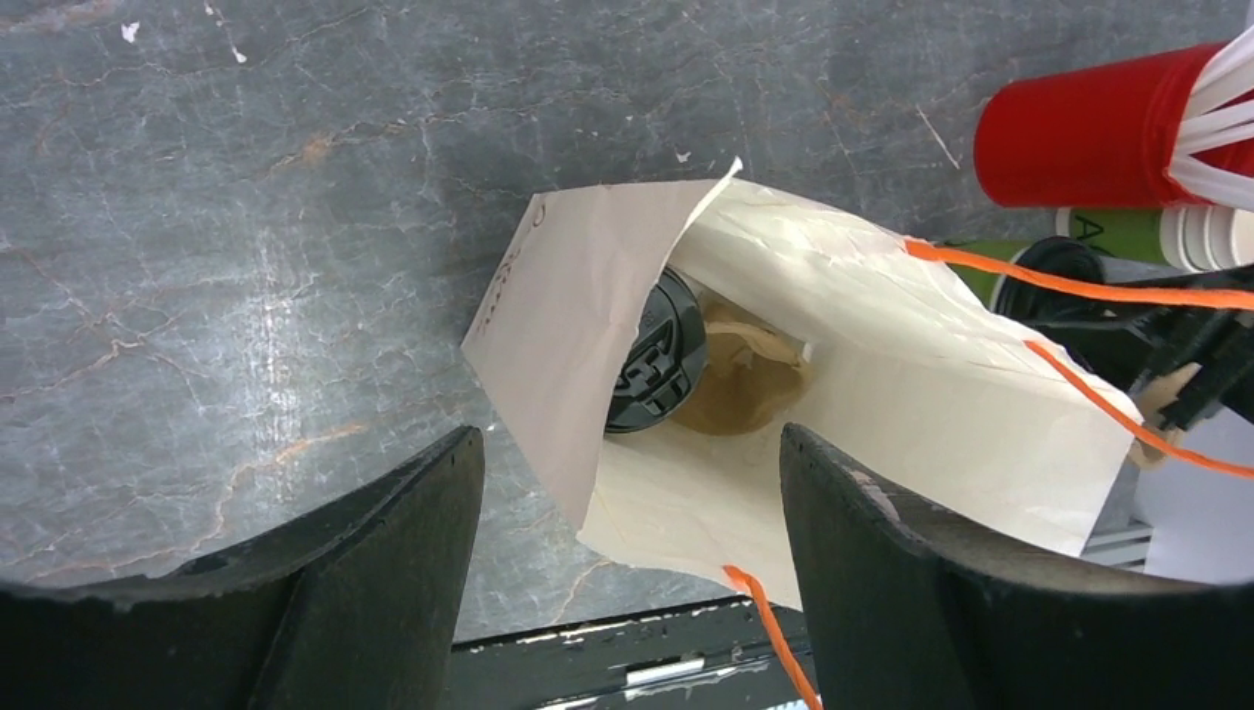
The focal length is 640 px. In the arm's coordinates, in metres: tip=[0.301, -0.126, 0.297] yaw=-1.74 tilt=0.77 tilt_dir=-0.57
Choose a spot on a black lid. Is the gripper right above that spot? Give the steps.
Black lid: pixel (660, 376)
Where the gripper would land: (483, 318)
Offset right in the picture ~ 0.075 m
Offset up in the picture ~ -0.024 m
Picture right, in the arm's axes = (cos(yaw), sin(yaw)) = (cos(-1.74), sin(-1.74)) = (-0.168, -0.986)
Picture up, in the arm's axes = (-sin(yaw), cos(yaw)) = (0.986, -0.168)
Move = offset right * picture right + offset up * picture up = 0.075 * (-0.168, -0.986) + (-0.024) * (0.986, -0.168) = (-0.036, -0.070) m
Goal = tip + move = (0.301, -0.126) + (-0.036, -0.070) = (0.265, -0.196) m
Length of the move = sqrt((-0.036)**2 + (-0.070)**2) = 0.079 m
Lined up (within 0.02 m)? 0.079 >= 0.02, so no
